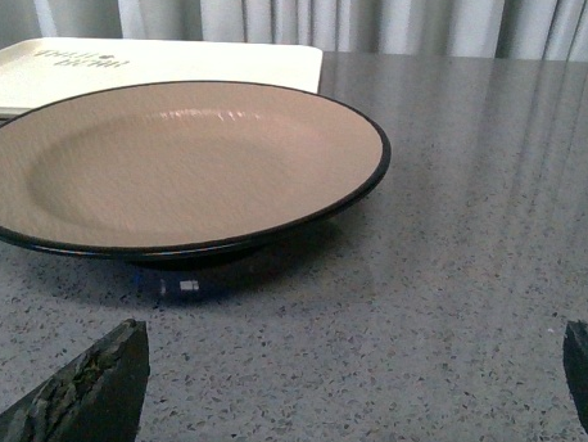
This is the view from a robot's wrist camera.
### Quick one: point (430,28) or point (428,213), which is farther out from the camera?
Point (430,28)

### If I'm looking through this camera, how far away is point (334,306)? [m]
0.238 meters

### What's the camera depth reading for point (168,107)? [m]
0.354 meters

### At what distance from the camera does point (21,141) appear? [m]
0.287 meters

